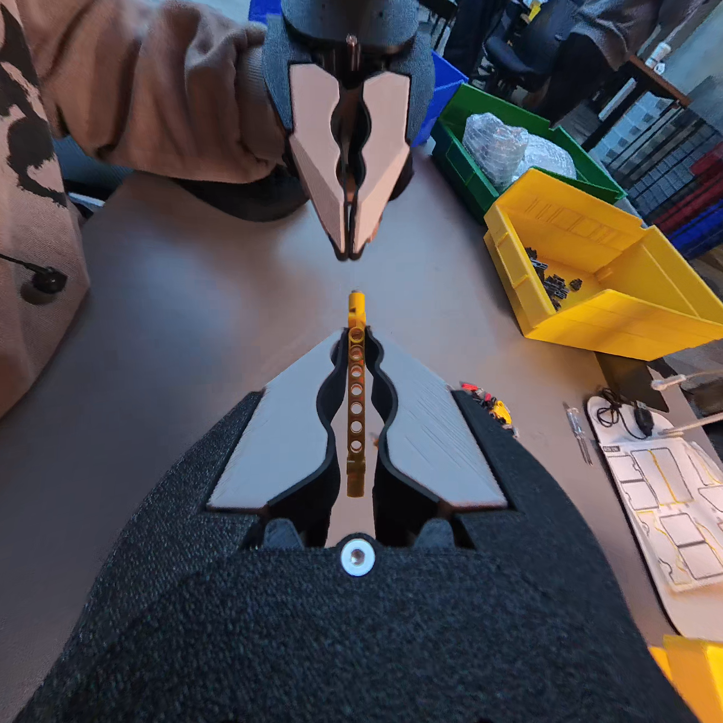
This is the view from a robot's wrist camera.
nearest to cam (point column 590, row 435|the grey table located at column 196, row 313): The grey table located at column 196, row 313
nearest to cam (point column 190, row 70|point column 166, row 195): Point column 190, row 70
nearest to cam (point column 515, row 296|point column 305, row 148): Point column 305, row 148
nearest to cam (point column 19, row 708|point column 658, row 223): Point column 19, row 708
